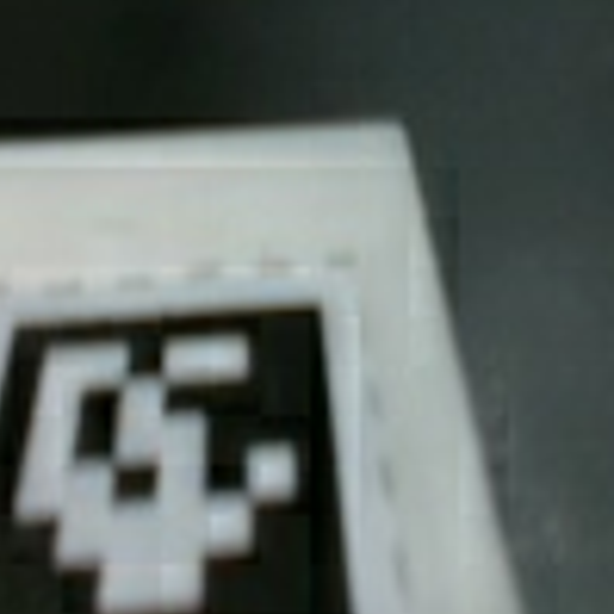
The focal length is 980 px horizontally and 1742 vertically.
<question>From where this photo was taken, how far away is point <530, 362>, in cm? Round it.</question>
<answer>14 cm</answer>
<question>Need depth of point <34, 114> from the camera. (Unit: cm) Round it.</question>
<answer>13 cm</answer>
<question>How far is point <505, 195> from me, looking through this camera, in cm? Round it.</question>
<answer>14 cm</answer>
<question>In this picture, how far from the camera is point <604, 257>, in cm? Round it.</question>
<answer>14 cm</answer>
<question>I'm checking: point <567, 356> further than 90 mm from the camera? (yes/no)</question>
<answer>yes</answer>
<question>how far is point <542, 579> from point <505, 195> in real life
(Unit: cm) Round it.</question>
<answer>4 cm</answer>
